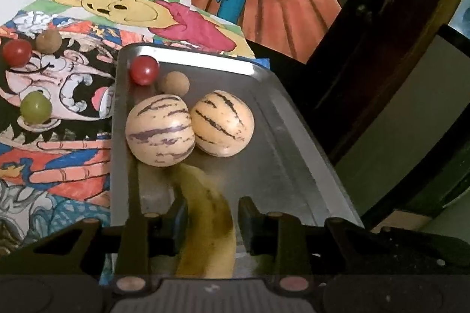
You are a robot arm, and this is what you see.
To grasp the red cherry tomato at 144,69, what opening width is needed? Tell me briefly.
Probably around 1.2 inches.
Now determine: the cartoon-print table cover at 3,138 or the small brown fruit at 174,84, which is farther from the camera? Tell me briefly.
The small brown fruit is further.
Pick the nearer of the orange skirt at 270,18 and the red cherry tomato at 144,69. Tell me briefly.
The red cherry tomato is in front.
